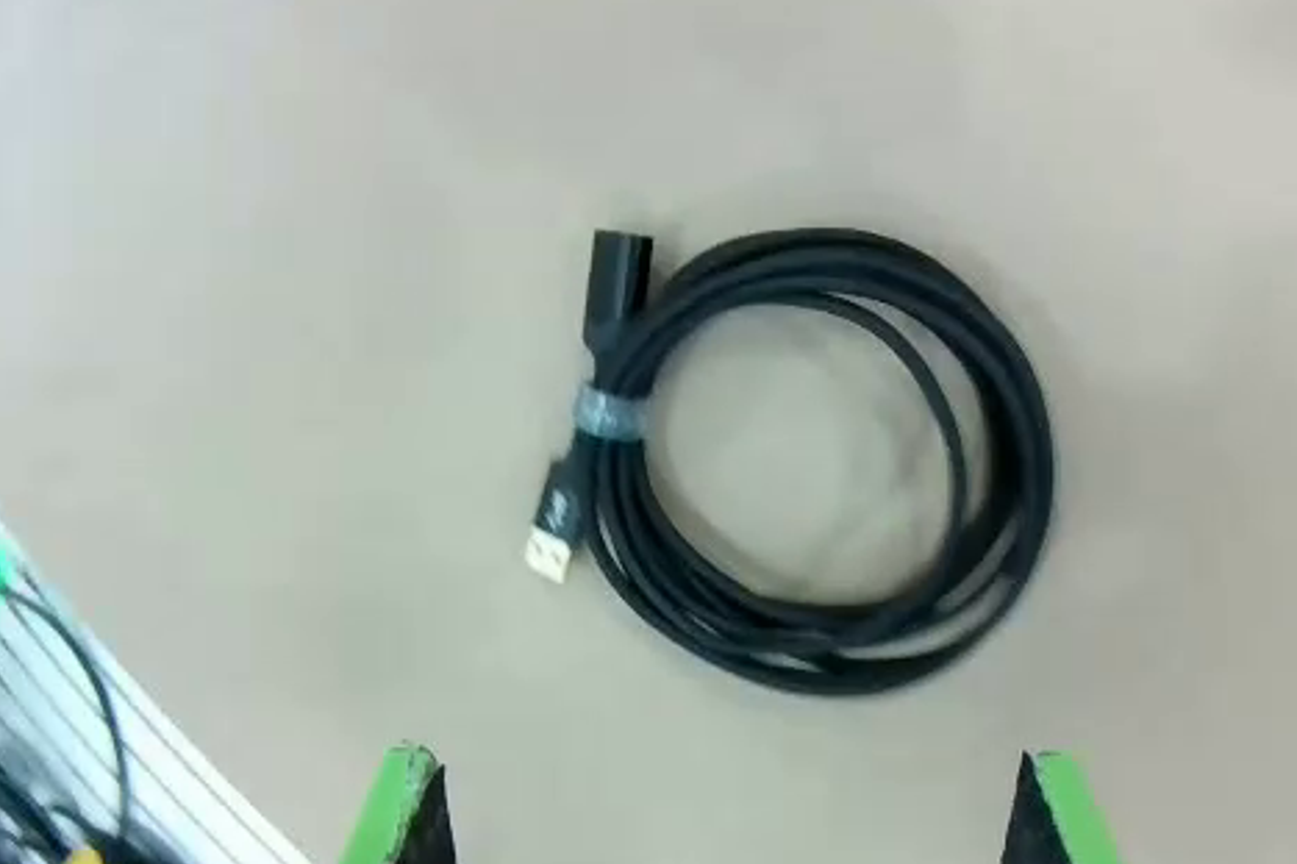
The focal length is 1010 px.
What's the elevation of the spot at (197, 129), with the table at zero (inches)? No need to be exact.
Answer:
Roughly 0 inches.
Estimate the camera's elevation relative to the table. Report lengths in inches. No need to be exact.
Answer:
Roughly 10 inches.
